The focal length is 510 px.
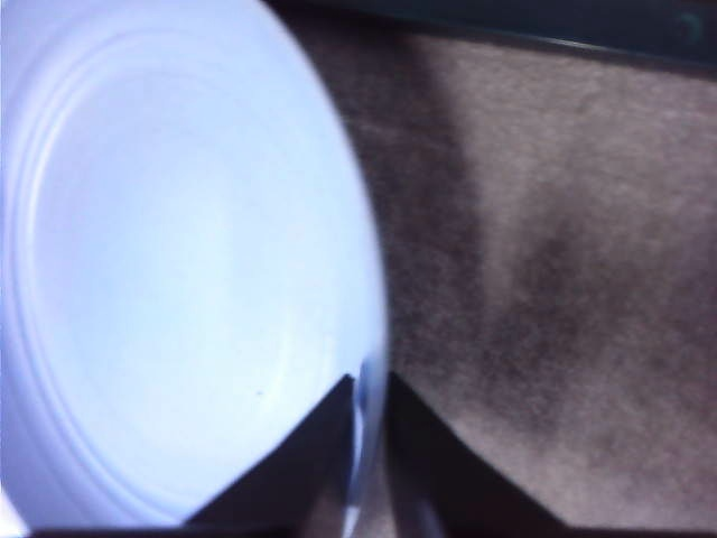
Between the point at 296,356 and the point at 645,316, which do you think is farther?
the point at 296,356

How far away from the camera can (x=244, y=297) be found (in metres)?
0.142

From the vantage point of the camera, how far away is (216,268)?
0.144m

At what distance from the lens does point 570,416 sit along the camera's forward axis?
0.113 metres

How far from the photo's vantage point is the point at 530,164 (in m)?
0.111

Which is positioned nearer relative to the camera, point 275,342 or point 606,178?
point 606,178

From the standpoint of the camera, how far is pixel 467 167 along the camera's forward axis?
0.117m

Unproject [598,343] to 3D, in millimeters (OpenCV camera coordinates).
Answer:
(49, 16, 108)

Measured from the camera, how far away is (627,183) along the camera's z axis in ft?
0.335

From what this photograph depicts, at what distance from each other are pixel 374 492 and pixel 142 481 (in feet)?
0.263

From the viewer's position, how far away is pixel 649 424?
0.105 metres

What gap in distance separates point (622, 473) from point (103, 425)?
0.516ft

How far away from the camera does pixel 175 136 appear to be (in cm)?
14.3

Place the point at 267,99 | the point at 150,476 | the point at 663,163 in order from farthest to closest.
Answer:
the point at 150,476 → the point at 267,99 → the point at 663,163

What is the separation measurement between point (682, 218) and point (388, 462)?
0.247 ft

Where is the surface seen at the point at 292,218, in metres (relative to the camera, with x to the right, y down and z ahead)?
(-0.020, -0.013, 0.133)

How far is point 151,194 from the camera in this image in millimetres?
150

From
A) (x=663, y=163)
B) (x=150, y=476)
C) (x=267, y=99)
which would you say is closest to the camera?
(x=663, y=163)

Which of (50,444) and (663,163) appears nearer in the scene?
(663,163)

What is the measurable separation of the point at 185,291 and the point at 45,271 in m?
0.062

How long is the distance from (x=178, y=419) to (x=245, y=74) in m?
0.104

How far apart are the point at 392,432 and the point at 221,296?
0.071m

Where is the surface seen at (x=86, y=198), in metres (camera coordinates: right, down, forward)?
(-0.089, -0.022, 0.161)
